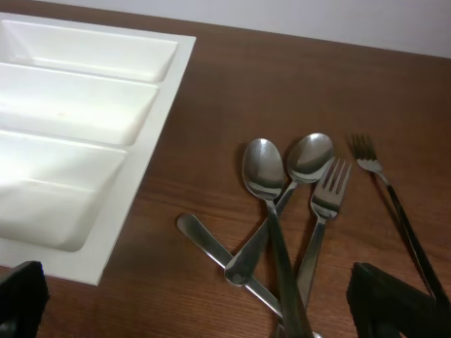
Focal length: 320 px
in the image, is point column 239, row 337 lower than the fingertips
Yes.
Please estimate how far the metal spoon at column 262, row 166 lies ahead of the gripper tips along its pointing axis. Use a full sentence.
Measured along the approach axis, the fingertips are short of the metal spoon at column 262, row 166 by 20.4 cm.
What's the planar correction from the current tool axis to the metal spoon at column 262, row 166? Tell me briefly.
It's 6.4 cm right and 5.9 cm down.
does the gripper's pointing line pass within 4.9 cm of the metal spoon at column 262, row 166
No
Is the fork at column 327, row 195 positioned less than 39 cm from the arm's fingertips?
Yes
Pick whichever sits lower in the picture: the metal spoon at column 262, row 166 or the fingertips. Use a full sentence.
In the picture, the fingertips appear lower than the metal spoon at column 262, row 166.
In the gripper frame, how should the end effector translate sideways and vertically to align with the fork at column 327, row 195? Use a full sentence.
It's 12.6 cm right and 8.3 cm down in the gripper's frame.
